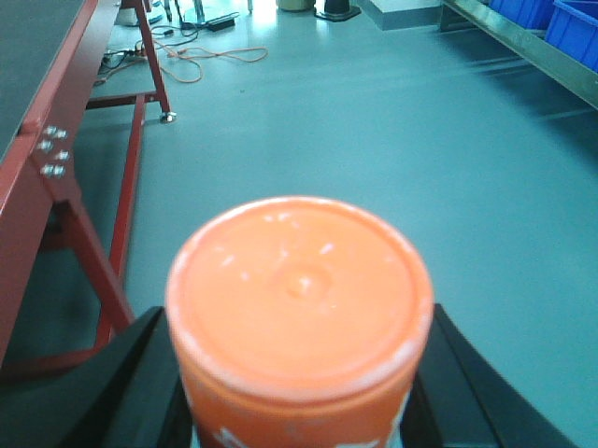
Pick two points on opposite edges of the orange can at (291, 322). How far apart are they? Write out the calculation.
Actual size ≈ 4.8 cm
Edges: (169, 322), (430, 322)
Apparent size = 430 - 169 = 261 px
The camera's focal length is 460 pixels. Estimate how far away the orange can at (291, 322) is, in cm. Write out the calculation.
Distance = focal length · actual size / apparent size = 460 · 4.8 / 261 = 8.5 cm
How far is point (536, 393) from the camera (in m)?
1.158
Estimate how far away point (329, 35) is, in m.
2.790
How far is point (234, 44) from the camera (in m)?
2.747
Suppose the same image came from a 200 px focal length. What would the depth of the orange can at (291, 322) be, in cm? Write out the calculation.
Distance = focal length · actual size / apparent size = 200 · 4.8 / 261 = 3.7 cm
